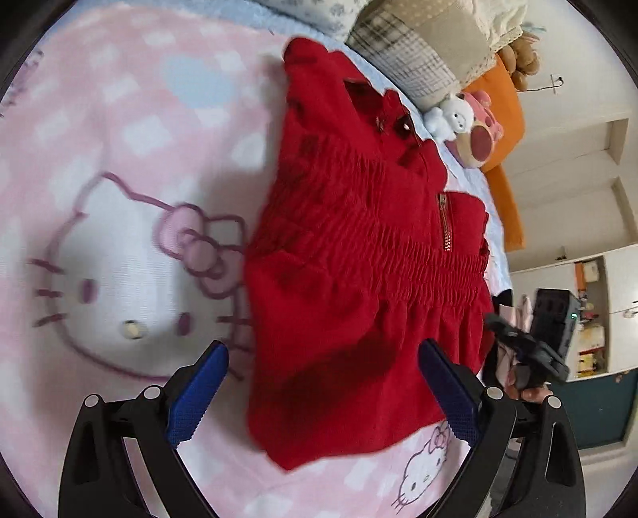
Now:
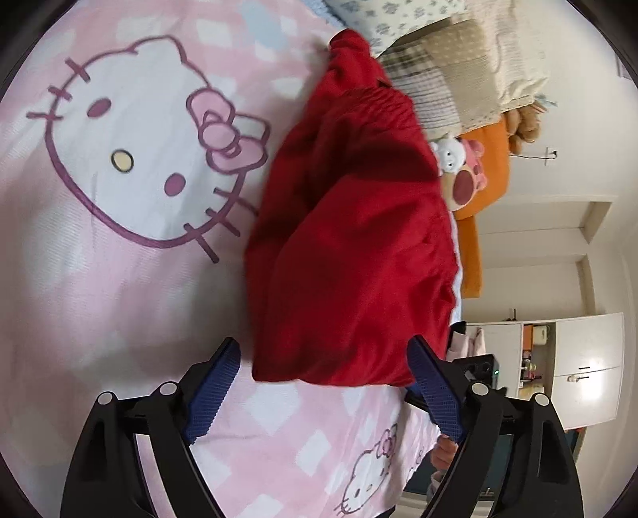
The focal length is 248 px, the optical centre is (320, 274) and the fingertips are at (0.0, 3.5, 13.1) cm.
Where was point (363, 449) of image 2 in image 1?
[411, 454]
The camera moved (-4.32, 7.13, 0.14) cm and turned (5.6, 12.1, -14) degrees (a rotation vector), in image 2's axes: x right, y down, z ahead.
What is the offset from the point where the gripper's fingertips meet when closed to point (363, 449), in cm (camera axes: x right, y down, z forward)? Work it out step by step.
In image 1: (411, 454)
Lens distortion: too large to triangulate
Depth ≈ 23.0 cm
Right of the camera ≈ 4.9 cm
Down from the camera ≈ 20.1 cm
From the fingertips = (right, down, depth) − fingertips = (4.9, 20.1, 23.0) − (0.0, 3.5, 13.1) = (4.9, 16.6, 9.9) cm
Is that point where the fingertips would close? no
